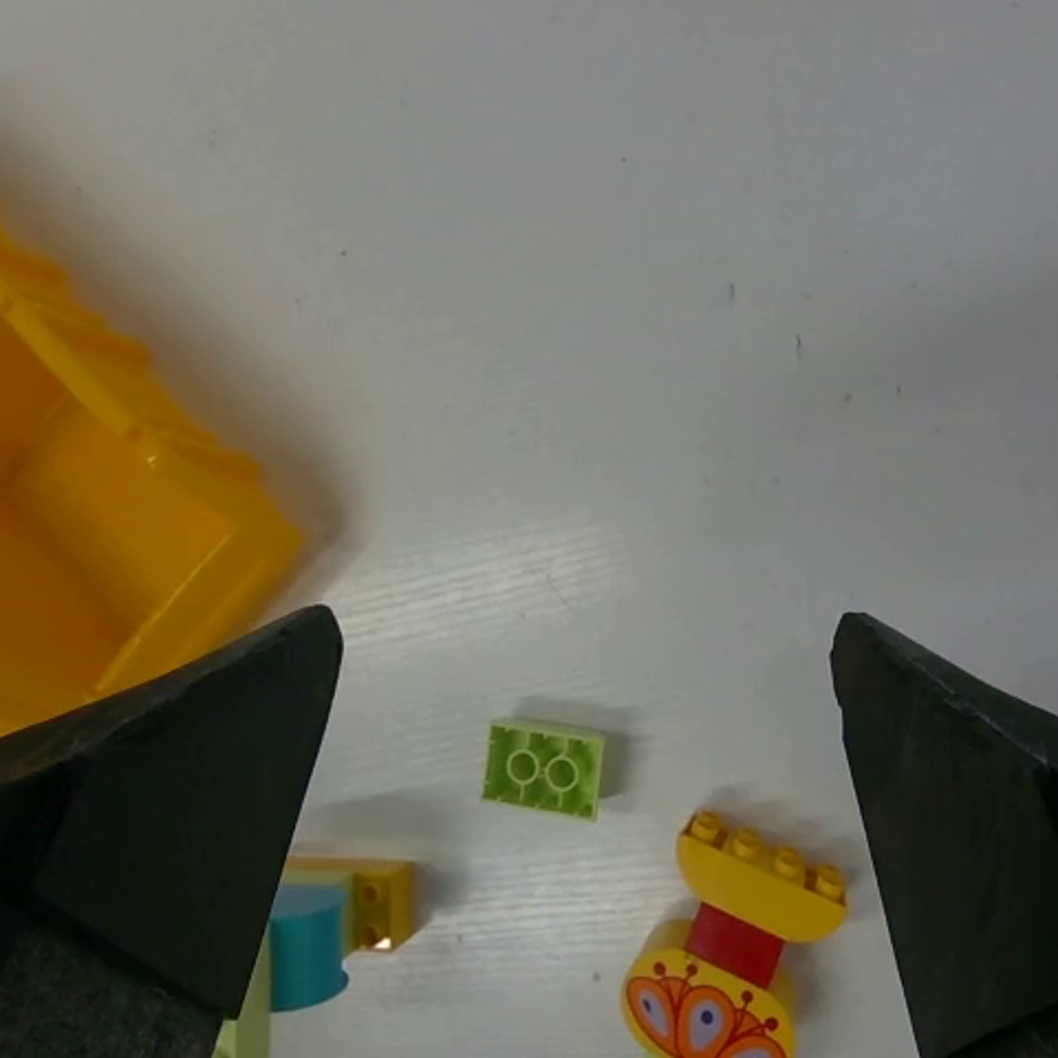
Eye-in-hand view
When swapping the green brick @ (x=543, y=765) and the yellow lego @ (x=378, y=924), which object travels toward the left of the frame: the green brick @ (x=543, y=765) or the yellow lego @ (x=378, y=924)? the green brick
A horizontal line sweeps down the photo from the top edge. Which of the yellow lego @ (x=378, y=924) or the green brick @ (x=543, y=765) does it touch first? the green brick
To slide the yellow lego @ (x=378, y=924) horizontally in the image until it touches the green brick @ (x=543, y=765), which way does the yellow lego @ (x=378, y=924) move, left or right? right
